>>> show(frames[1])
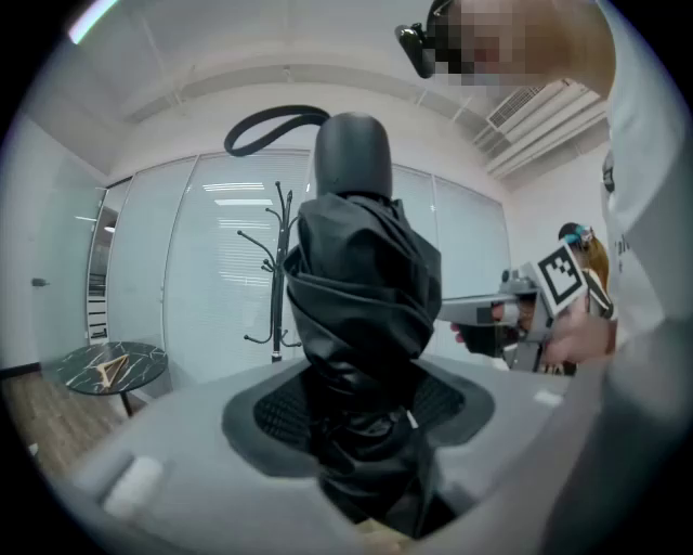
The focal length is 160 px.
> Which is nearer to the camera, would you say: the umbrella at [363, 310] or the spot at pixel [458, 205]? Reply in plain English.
The umbrella at [363, 310] is closer to the camera.
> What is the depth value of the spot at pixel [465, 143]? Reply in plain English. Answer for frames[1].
The spot at pixel [465, 143] sits about 1.583 metres away.
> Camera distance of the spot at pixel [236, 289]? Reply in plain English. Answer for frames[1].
Maybe 1.057 metres.
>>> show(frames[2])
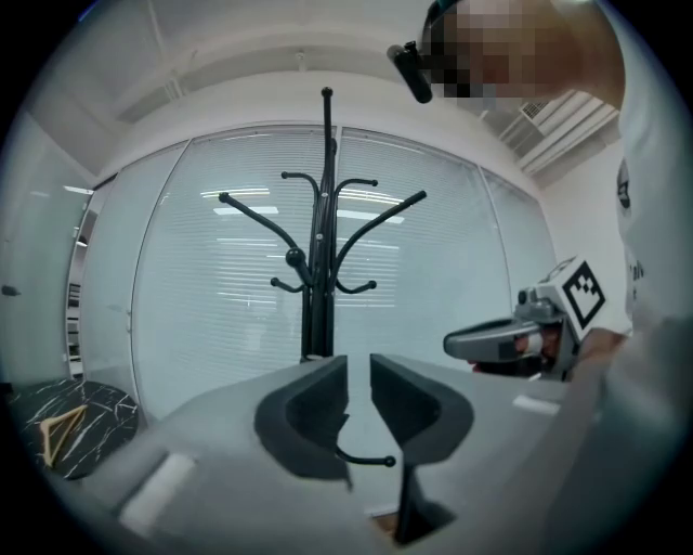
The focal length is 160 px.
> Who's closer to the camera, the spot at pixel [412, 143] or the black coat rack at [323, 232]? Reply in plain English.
Closer: the black coat rack at [323, 232]
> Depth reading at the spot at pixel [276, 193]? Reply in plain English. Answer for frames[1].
The spot at pixel [276, 193] sits about 1.158 metres away.
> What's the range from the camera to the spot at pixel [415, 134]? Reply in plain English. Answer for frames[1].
About 1.423 metres from the camera.
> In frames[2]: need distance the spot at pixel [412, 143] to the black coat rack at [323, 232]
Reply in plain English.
It comes to 1.166 metres.
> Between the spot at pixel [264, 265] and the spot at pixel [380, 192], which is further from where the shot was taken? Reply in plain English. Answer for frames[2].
The spot at pixel [380, 192], by depth.
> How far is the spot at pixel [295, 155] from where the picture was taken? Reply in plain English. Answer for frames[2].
Depth: 0.785 metres.
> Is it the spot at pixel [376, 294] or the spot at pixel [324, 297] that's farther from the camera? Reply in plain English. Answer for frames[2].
The spot at pixel [376, 294].
